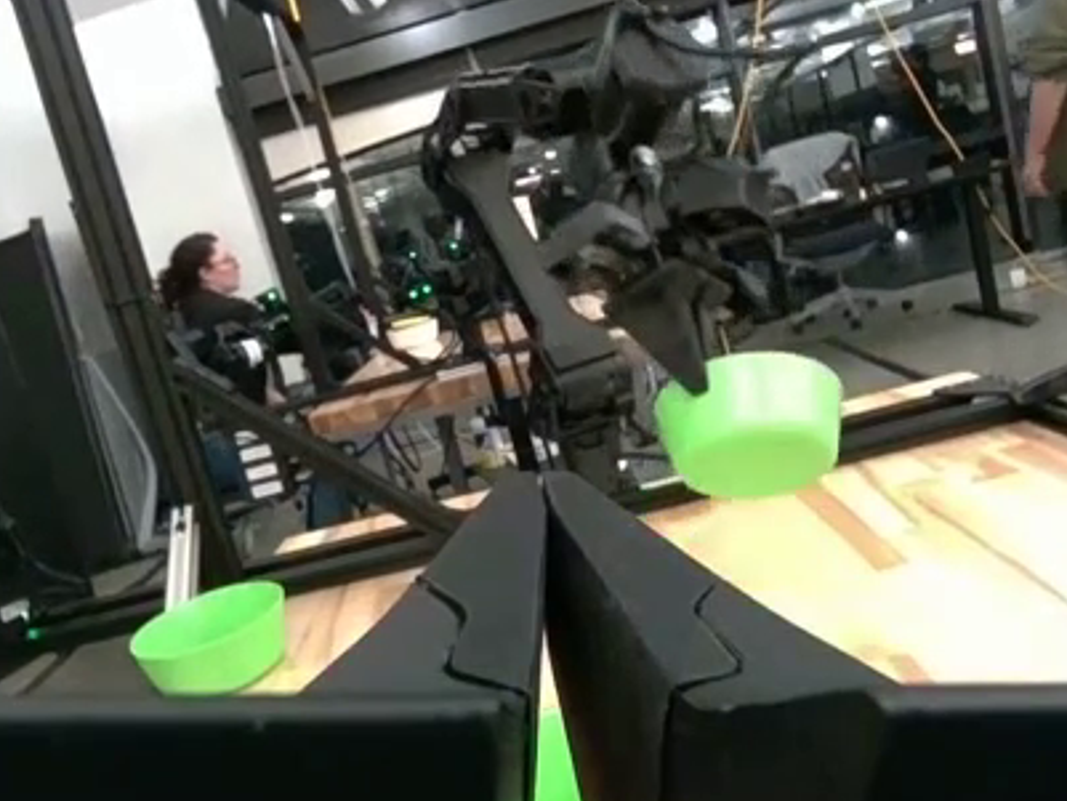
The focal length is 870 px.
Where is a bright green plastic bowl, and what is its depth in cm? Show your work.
Pixel: (214, 642)
Opposite edges: (142, 668), (283, 621)
Size in the image = √((283 - 142)² + (668 - 621)²) = 149 px
True size ≈ 10.2 cm
Distance from the camera = focal length · true size / size in the image = 870 · 10.2 / 149 = 59.6 cm
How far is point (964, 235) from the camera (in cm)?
369.8
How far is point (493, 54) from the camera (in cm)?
360.5
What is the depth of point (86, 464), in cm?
351.2
